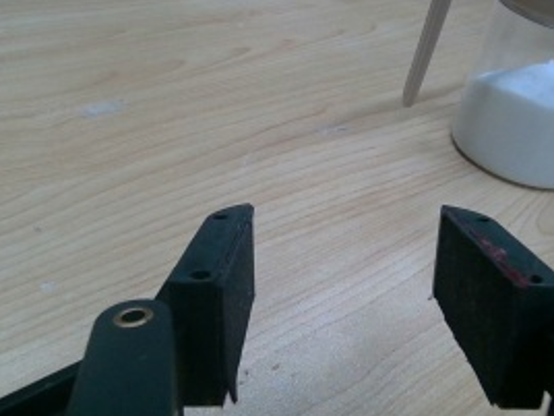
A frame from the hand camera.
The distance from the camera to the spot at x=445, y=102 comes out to 27.7 centimetres.
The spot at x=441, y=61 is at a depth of 32.3 centimetres.
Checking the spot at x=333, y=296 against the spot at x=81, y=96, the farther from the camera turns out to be the spot at x=81, y=96.
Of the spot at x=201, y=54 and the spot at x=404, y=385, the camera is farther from the spot at x=201, y=54.
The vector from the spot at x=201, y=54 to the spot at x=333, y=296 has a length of 21.1 centimetres.
